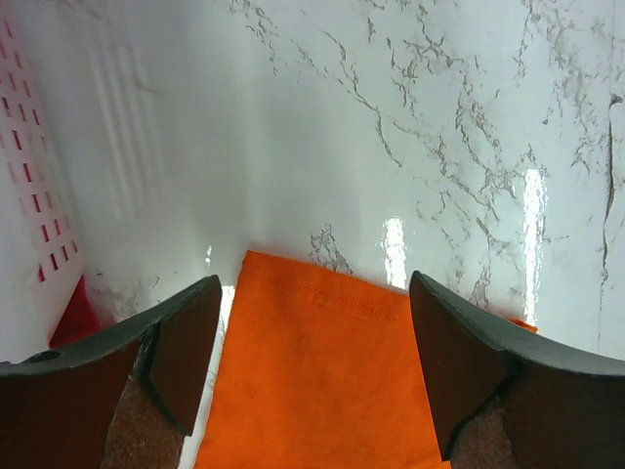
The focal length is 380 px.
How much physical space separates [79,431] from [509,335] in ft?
0.285

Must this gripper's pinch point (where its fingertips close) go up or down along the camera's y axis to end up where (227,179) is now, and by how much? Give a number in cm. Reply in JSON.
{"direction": "up", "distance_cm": 4.5}

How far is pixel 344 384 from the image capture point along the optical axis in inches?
8.16

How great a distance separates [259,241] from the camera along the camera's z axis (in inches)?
7.42

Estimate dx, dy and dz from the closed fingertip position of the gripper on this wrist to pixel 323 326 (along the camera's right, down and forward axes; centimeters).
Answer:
(0.5, 2.8, 4.9)

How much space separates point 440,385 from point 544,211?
131 mm

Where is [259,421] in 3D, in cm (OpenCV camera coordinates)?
(-3.2, 10.1, 20.7)

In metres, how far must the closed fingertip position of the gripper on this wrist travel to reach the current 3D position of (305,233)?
0.045

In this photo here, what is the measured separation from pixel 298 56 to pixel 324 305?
4.70 inches

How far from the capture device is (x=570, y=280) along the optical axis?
0.209m

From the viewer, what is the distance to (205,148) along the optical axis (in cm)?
17.7

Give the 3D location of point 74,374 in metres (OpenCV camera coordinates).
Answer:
(-0.039, 0.022, 0.060)

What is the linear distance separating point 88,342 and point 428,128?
0.162m

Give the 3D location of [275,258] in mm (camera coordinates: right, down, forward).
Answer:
(-21, 11, 188)

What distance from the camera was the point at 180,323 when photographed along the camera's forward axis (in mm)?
105

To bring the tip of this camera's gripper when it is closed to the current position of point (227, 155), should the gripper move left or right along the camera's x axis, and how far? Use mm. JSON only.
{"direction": "left", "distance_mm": 41}

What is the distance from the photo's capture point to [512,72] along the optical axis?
181 millimetres

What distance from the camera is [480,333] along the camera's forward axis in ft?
0.289

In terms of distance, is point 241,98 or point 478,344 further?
point 241,98

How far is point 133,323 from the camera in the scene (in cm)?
9.5

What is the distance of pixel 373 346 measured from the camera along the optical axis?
20.2 cm

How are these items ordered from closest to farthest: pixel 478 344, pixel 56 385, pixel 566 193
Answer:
pixel 56 385, pixel 478 344, pixel 566 193

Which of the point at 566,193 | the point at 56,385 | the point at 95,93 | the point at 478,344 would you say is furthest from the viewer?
the point at 566,193

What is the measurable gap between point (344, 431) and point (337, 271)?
94 mm

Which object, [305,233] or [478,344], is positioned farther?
[305,233]

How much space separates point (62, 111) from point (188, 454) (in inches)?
7.31
